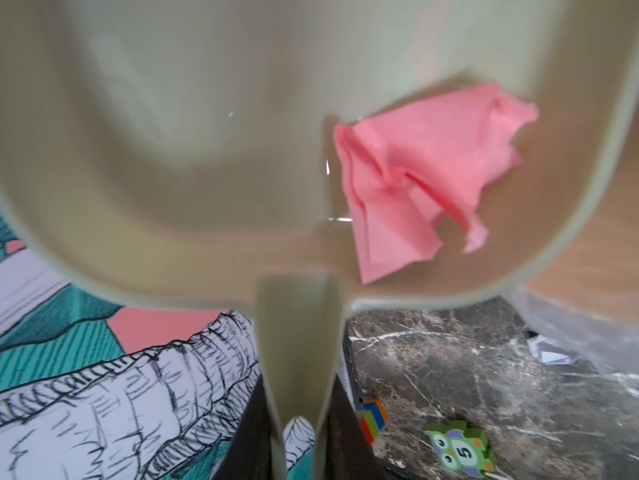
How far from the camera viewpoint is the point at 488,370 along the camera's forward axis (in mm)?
352

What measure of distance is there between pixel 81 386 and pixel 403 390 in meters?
0.407

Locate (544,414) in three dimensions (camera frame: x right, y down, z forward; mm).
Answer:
(247, 180, 325)

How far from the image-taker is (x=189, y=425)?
312 mm

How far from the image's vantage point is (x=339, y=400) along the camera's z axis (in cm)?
7.9

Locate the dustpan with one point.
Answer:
[131, 145]

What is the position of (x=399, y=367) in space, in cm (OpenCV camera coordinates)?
(12.0, 17.9, 42.5)

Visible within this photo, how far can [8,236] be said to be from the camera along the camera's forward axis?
0.700 feet

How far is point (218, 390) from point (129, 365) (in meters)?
0.116

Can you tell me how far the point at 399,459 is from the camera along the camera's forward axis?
451mm

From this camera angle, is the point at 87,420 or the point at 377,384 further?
the point at 377,384

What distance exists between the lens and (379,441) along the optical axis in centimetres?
47.0

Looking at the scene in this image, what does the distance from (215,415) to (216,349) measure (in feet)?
0.242

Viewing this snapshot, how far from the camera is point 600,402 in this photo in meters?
0.295

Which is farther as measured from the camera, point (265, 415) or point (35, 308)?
point (35, 308)

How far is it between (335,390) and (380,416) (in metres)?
0.429

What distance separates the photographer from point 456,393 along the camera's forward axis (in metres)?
0.379
